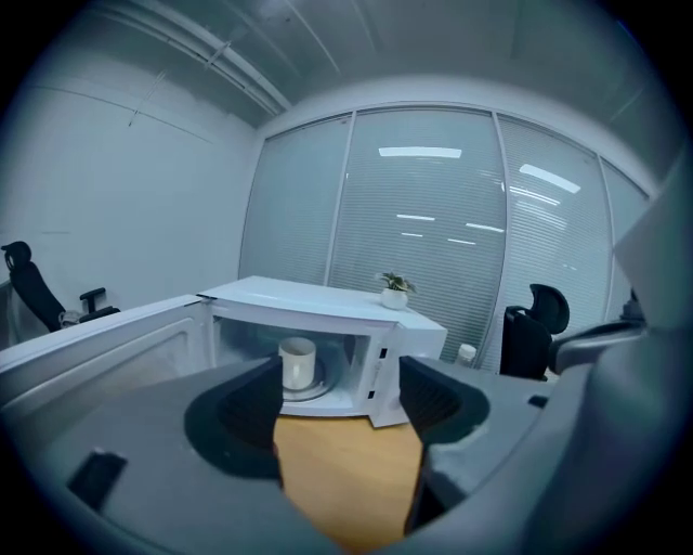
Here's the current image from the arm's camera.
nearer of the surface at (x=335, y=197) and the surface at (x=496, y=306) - the surface at (x=496, y=306)
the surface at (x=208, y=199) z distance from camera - 1.249 m
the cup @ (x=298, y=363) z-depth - 0.297 m
